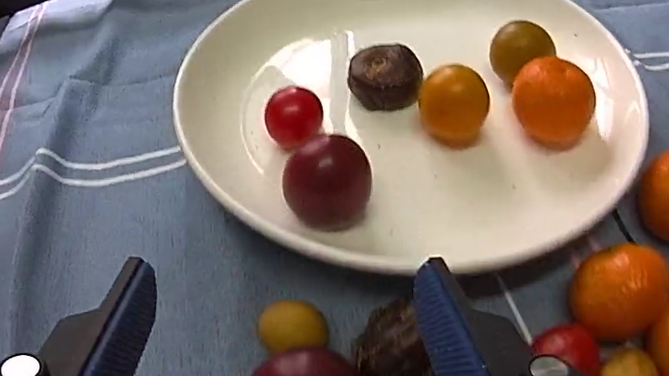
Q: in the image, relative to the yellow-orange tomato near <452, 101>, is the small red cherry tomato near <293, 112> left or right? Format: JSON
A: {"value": "left"}
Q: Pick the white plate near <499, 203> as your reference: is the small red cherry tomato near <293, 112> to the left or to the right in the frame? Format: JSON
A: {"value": "left"}
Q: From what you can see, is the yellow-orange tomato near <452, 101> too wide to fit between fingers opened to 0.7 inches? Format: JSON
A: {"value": true}
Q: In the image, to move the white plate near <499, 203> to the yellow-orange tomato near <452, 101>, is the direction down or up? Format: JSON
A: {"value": "up"}
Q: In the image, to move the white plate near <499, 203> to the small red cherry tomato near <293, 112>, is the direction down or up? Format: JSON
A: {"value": "up"}
